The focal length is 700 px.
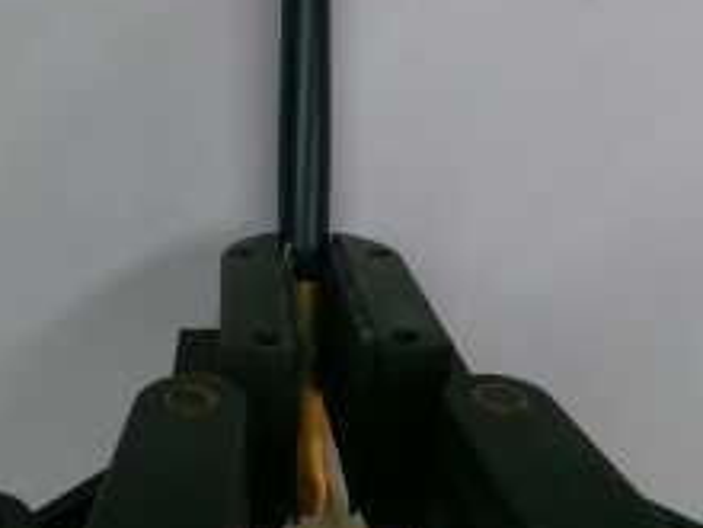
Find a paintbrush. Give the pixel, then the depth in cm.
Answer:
[305,72], 10.8 cm

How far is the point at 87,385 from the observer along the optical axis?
0.10 meters

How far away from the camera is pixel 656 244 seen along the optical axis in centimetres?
12.1

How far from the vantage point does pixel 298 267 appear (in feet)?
0.32

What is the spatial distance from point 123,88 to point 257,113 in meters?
0.02

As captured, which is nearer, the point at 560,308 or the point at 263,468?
the point at 263,468

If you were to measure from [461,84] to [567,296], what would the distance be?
0.04 metres

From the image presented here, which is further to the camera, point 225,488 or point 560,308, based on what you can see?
point 560,308

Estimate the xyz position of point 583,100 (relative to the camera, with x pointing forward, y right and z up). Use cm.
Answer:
(11.9, 3.7, 2.6)

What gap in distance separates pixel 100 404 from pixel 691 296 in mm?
98

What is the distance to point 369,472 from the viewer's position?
0.08m

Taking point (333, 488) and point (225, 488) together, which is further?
point (333, 488)

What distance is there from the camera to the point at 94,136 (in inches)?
4.17

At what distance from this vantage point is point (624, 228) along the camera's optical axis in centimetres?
12.0

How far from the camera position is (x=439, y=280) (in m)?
0.12

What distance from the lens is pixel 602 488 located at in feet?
0.21

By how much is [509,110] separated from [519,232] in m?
0.02

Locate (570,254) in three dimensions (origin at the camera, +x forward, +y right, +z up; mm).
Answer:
(118, 35, 1)
